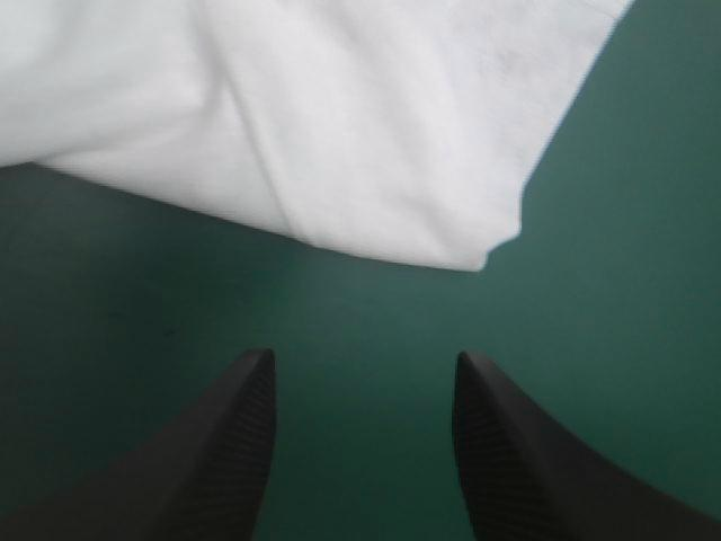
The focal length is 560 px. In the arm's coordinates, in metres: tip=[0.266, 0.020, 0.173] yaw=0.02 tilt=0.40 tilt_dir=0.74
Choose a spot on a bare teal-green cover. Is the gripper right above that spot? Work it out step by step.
Bare teal-green cover: pixel (373, 328)
Going straight down, the gripper lands at: (287, 301)
Offset right in the picture ~ 0.035 m
Offset up in the picture ~ -0.013 m
Picture right, in the arm's axes = (cos(yaw), sin(yaw)) = (cos(0.02), sin(0.02)) = (1.000, 0.020)
Picture up, in the arm's axes = (-sin(yaw), cos(yaw)) = (-0.020, 1.000)
Move = offset right * picture right + offset up * picture up = 0.035 * (1.000, 0.020) + (-0.013) * (-0.020, 1.000) = (0.035, -0.012) m
Goal = tip + move = (0.266, 0.020) + (0.035, -0.012) = (0.301, 0.008) m
Length of the move = sqrt(0.035**2 + (-0.012)**2) = 0.037 m
Lined up (within 0.02 m)? 0.037 >= 0.02, so no
